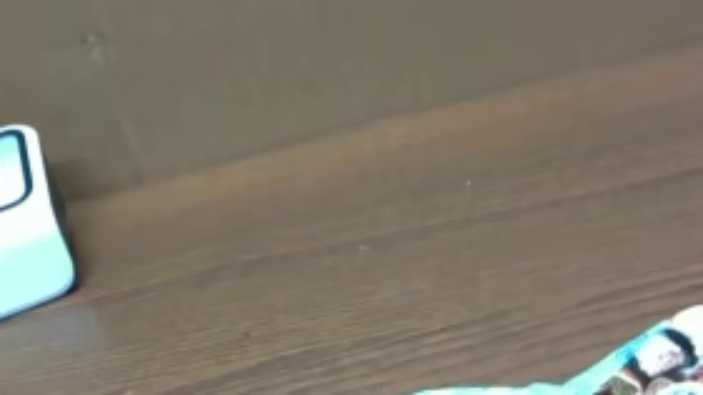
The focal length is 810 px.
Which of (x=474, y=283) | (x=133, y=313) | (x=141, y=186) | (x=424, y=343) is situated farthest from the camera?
(x=141, y=186)

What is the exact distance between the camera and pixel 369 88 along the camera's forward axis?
2.042 ft

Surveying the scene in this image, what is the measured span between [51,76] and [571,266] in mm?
403

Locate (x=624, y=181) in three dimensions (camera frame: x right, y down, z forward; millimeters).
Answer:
(145, -9, 480)

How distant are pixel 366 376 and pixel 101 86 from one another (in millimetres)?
344

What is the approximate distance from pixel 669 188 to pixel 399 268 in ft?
0.479

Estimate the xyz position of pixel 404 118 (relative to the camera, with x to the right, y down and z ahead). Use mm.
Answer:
(36, -59, 628)

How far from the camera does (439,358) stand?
0.386 meters

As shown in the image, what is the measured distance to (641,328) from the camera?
376 millimetres

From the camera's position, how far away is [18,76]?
601 mm

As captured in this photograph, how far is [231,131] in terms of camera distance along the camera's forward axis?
63.3cm

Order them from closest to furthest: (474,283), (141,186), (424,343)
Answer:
(424,343) < (474,283) < (141,186)

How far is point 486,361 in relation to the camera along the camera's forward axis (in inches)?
14.89

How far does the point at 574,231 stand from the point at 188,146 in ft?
1.019

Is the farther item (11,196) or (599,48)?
(599,48)

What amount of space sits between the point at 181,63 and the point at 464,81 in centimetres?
21.0

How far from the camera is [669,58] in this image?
0.603m

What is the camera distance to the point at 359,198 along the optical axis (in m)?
0.535

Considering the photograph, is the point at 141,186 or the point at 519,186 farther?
the point at 141,186

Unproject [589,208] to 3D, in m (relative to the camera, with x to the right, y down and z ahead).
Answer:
(0.124, 0.006, 0.466)

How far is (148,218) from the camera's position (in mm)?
585

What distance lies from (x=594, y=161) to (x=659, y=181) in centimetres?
4.3

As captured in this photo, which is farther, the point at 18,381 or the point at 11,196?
the point at 11,196
